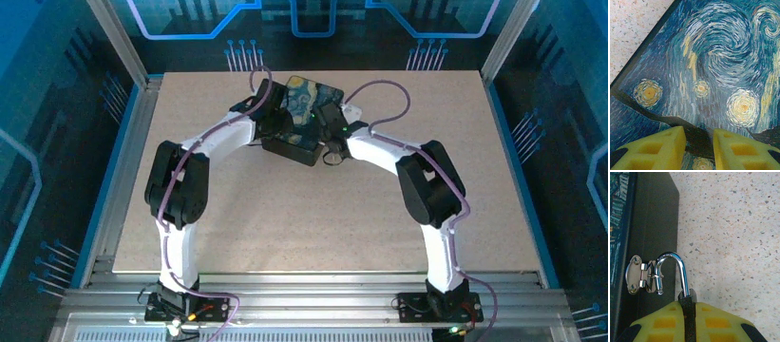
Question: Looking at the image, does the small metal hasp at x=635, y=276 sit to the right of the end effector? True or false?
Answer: false

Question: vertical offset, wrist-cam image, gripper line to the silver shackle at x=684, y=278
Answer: up: 0.022 m

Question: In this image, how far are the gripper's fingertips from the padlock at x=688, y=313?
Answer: about 0.011 m

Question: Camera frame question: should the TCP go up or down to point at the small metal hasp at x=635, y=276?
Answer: up

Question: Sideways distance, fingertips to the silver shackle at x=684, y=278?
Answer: left: 0.004 m

